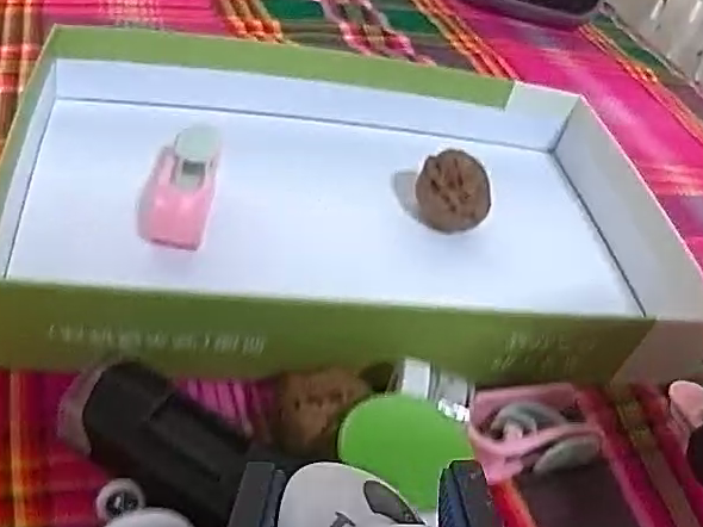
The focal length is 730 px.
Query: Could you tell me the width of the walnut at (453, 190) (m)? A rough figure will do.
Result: 0.03 meters
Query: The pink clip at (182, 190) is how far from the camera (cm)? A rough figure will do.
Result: 23 centimeters
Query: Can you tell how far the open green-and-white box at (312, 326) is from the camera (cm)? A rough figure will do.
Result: 20 centimeters
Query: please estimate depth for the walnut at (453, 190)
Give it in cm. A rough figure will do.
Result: 27 centimeters
